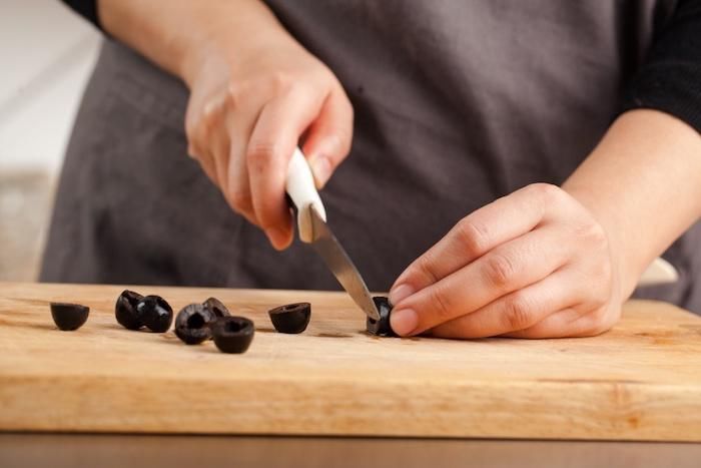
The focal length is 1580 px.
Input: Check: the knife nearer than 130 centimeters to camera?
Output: yes
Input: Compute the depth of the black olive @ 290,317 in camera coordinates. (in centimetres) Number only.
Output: 86.7
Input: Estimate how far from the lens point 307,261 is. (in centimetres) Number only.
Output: 114.4
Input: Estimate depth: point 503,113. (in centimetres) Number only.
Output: 112.3
